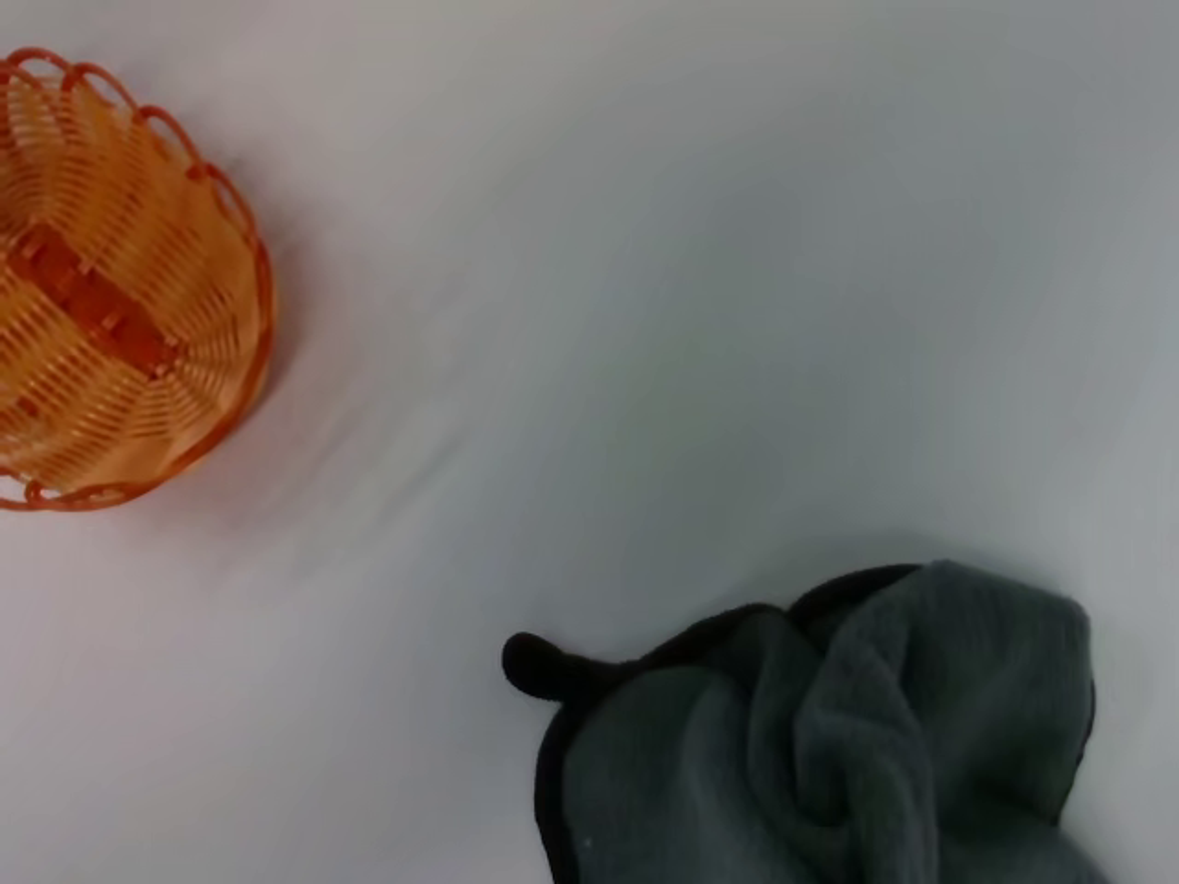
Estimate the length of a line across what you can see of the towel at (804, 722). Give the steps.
Actual size ≈ 14.3 cm
Opposite edges: (553, 722), (1091, 722)
Size in pixels = 1091 - 553 = 538 px
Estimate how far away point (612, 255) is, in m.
0.332
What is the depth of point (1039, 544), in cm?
32.4
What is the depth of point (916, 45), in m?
0.330
